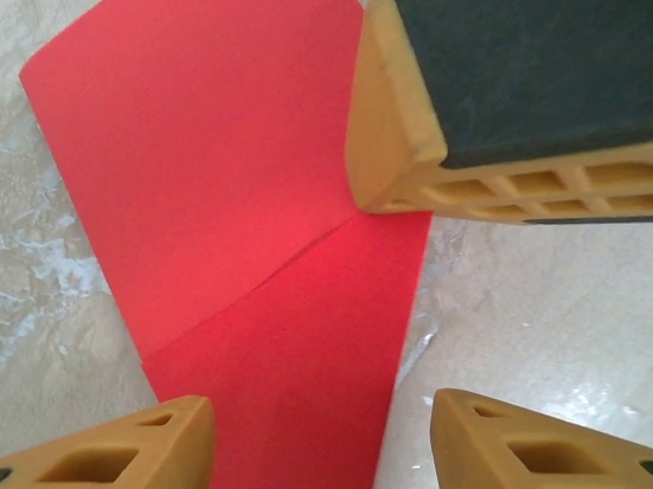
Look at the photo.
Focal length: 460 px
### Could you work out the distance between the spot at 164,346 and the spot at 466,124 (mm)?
103mm.

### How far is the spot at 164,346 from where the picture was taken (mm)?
128mm.

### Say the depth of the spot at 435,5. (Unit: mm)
67mm.

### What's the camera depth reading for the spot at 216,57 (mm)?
128mm.

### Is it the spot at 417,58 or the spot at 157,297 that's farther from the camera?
The spot at 157,297.

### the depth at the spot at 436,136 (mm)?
64mm.

